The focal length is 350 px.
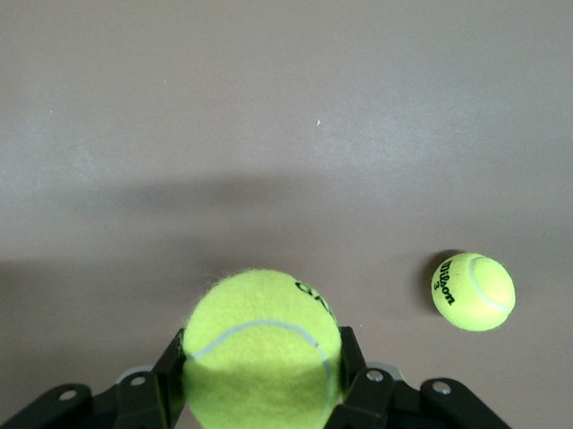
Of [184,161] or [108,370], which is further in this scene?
[108,370]

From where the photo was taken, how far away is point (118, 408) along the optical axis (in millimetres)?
98

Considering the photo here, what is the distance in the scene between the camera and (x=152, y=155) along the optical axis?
337mm

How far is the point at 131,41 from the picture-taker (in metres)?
0.322

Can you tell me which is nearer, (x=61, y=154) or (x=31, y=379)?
(x=61, y=154)

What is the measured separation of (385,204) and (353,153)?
5.8 centimetres

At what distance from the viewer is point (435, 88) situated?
1.034 feet

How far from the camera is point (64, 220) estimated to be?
0.351 metres

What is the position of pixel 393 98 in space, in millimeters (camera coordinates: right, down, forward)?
(97, -108, 318)

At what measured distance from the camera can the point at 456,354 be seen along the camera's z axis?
0.353m

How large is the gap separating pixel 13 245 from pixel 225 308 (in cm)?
35.3

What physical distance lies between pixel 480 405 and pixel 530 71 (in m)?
0.325

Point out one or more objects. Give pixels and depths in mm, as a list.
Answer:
- yellow-green tennis ball (261,349): 113 mm

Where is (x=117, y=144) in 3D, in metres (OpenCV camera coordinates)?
(-0.167, -0.070, 0.337)

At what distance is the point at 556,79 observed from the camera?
1.014 ft

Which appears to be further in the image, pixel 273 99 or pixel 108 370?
pixel 108 370

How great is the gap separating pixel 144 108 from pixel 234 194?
11.8 cm

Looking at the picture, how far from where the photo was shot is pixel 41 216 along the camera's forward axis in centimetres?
35.1
